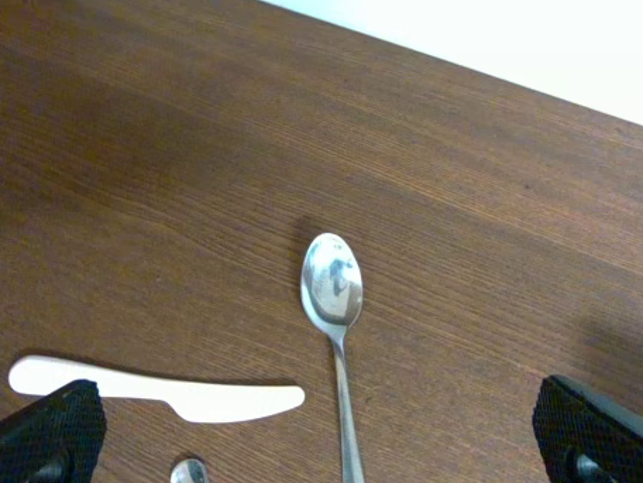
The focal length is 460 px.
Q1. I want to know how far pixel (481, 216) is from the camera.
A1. Around 13.6 inches.

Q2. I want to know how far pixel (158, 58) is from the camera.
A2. Around 15.8 inches.

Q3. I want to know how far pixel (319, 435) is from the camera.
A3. Around 10.8 inches.

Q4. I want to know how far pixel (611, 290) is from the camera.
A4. Around 12.7 inches.

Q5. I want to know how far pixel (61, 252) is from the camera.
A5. Around 12.5 inches.

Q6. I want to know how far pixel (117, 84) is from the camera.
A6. Around 15.2 inches.

